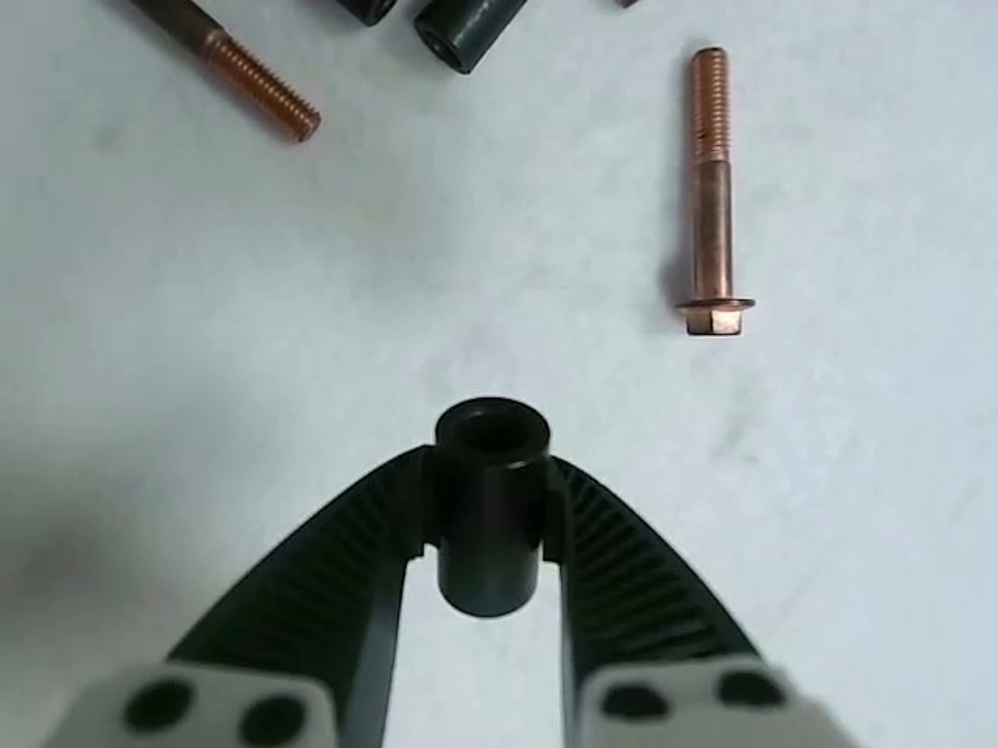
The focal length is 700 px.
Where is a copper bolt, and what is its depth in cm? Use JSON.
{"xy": [713, 187], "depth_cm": 18.3}
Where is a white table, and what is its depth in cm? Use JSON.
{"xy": [236, 345], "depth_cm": 18.2}
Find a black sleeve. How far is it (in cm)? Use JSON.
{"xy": [491, 538], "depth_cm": 12.5}
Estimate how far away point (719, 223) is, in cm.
18.4
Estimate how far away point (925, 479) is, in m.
0.21
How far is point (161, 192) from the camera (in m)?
0.17
